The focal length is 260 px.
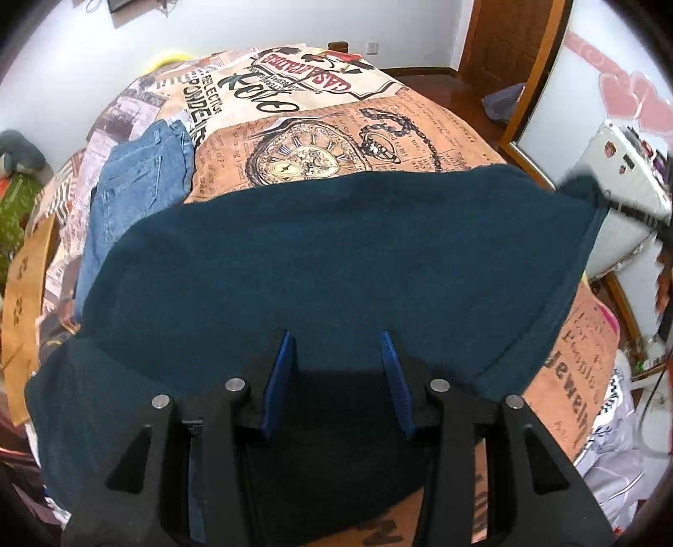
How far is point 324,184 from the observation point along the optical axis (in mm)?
187

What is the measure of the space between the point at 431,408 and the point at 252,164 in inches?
10.40

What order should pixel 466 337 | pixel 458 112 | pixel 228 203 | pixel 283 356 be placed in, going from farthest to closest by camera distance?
1. pixel 458 112
2. pixel 228 203
3. pixel 466 337
4. pixel 283 356

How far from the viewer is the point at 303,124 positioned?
10.79 inches

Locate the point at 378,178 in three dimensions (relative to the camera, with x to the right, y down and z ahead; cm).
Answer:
(3.2, -7.4, 19.1)

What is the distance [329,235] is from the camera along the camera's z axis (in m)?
0.171

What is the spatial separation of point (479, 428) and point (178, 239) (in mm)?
213

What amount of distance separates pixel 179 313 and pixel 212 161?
0.185 metres

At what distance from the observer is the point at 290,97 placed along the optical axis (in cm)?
33.3

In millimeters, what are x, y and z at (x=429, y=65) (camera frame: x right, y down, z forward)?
(768, -1713, 1529)

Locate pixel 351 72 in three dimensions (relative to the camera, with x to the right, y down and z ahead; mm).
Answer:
(26, -374, 376)

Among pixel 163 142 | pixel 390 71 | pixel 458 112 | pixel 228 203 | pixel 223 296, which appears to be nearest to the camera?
pixel 223 296

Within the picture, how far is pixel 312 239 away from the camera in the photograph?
0.170 metres

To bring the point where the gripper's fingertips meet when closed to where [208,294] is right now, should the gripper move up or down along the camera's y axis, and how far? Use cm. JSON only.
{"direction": "up", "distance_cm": 2.1}

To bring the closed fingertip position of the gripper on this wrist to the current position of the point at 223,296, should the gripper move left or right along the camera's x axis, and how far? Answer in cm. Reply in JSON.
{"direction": "left", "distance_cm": 7.0}

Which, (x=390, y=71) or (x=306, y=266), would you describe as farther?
(x=390, y=71)

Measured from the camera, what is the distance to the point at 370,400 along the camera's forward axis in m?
0.110

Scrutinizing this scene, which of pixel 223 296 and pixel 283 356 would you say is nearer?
pixel 283 356

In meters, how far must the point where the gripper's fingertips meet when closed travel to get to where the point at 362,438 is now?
0.052

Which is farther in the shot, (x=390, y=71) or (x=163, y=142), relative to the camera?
(x=390, y=71)

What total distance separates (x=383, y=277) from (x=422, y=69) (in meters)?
2.266

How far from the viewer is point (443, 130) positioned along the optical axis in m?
0.299

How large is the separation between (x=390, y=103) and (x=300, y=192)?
10.30 inches

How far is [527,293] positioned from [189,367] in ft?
0.701

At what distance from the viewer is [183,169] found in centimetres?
25.5

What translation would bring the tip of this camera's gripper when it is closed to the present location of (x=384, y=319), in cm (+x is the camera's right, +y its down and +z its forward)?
(2.5, -1.0, 0.3)

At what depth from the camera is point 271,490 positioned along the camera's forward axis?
87 millimetres
